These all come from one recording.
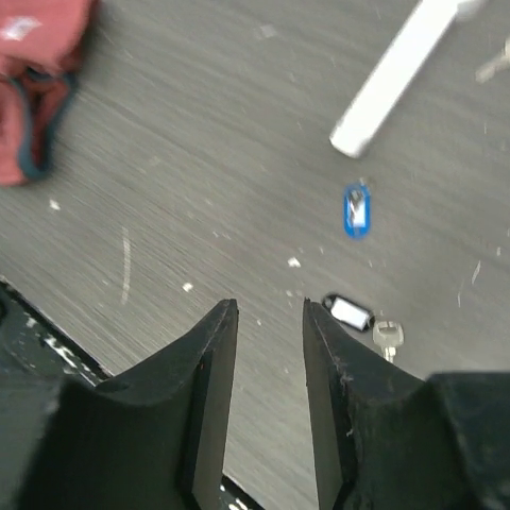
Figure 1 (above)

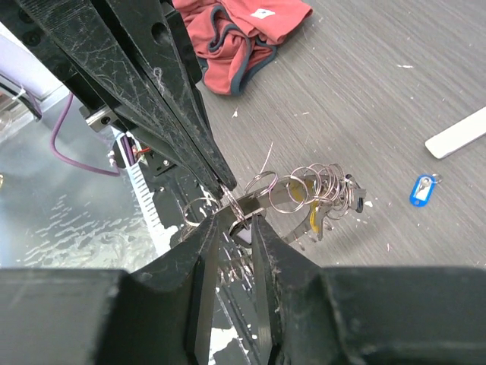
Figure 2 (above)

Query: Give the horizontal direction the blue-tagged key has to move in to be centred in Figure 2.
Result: left
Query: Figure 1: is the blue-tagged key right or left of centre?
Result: right
